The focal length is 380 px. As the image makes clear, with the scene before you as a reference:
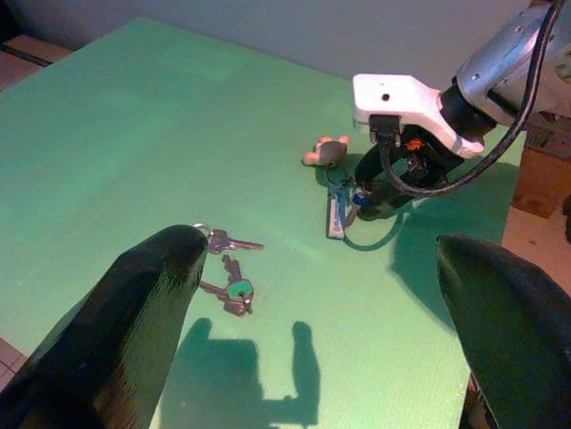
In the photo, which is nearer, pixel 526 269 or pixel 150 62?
pixel 526 269

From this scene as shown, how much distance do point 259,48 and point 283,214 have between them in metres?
0.294

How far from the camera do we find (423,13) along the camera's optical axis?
0.395 metres

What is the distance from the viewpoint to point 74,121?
447mm

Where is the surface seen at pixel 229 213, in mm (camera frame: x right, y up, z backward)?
(-54, 1, -362)

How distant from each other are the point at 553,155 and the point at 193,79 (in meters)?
0.838

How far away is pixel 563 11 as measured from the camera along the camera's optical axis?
0.671ft

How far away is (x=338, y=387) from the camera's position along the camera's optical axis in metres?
0.266

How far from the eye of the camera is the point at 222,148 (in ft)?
1.379

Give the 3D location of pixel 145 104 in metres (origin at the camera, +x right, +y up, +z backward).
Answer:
(-0.178, 0.140, -0.471)

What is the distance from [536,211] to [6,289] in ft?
3.692

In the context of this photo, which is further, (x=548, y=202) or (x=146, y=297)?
(x=548, y=202)

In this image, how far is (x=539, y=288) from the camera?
69 millimetres

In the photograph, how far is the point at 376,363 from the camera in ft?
0.910

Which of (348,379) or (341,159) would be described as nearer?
(348,379)

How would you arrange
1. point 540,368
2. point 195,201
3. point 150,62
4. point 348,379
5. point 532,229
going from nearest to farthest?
point 540,368 < point 348,379 < point 195,201 < point 150,62 < point 532,229

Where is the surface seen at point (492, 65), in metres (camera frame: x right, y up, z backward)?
(0.135, 0.097, -0.241)

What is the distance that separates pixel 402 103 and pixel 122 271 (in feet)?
0.788

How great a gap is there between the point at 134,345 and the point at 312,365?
23.5 centimetres

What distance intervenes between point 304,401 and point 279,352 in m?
0.039

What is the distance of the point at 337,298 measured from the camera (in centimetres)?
30.9

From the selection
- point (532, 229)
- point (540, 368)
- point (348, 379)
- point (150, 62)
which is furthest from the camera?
point (532, 229)

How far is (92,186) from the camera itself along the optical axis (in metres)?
0.382
